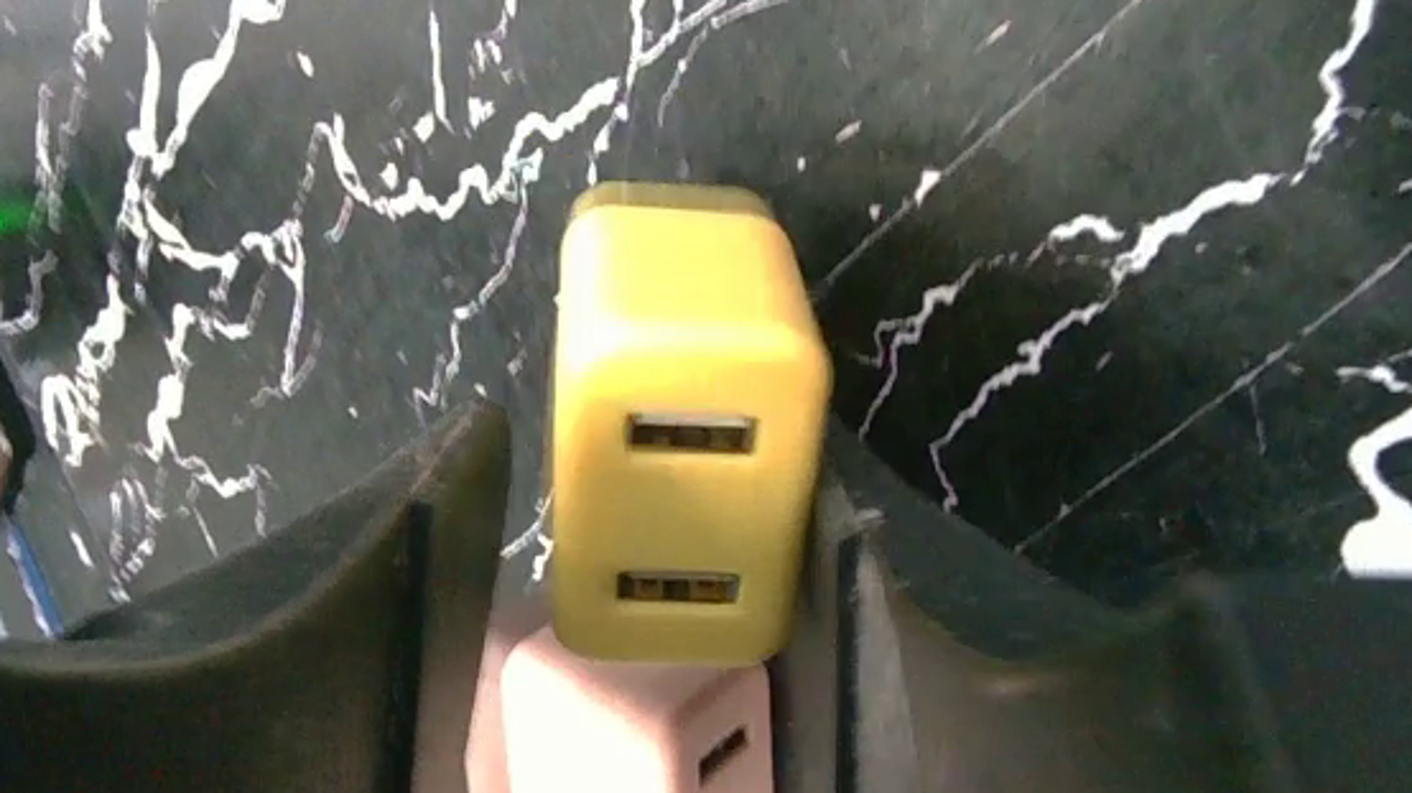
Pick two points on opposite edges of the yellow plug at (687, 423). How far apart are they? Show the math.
Physical size ~ 2.8 cm
Edges: (553, 417), (821, 430)
Size in pixels = sqrt((821 - 553)**2 + (430 - 417)**2) = 268 px
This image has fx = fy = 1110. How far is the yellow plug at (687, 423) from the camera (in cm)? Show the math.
Distance from the camera = focal length * physical size / size in pixels = 1110 * 2.8 / 268 = 11.6 cm
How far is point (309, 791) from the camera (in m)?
0.092
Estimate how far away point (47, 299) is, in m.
0.331
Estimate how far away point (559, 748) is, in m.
0.162
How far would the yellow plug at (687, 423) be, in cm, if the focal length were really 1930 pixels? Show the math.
Distance from the camera = focal length * physical size / size in pixels = 1930 * 2.8 / 268 = 20.2 cm
